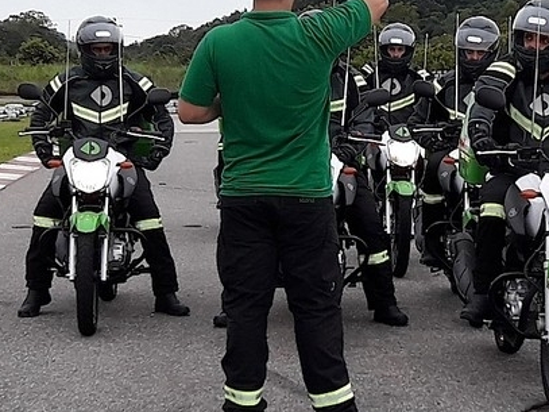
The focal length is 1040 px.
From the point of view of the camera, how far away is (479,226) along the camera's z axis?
18.3 feet

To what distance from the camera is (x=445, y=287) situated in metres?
7.62

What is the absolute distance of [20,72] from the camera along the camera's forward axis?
6274cm

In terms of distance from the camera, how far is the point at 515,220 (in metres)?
5.24

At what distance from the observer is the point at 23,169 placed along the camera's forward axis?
16.5m

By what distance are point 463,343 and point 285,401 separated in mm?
1492

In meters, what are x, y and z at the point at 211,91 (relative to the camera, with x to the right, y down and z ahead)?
(-0.27, -0.48, 4.34)

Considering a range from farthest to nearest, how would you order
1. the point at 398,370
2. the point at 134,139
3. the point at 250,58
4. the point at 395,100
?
1. the point at 395,100
2. the point at 134,139
3. the point at 398,370
4. the point at 250,58

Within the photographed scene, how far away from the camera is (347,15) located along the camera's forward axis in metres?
4.30

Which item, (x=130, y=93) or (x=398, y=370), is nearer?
(x=398, y=370)

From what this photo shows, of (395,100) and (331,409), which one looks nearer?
(331,409)

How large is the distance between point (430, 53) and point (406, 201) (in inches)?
257

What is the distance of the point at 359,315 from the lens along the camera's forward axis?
679cm

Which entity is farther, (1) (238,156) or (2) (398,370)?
(2) (398,370)

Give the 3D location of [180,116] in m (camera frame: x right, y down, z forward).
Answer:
(-0.40, -0.38, 4.43)

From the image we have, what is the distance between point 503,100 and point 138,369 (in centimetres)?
233

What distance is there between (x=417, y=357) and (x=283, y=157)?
1886mm

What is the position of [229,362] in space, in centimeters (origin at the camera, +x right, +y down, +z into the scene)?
(-19, 67, 448)

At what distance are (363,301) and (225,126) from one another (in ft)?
10.2

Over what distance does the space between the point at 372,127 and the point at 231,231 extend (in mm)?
3361

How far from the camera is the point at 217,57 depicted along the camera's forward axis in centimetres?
429

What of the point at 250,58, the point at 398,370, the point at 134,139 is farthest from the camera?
the point at 134,139

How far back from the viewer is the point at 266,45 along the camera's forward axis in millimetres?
4242
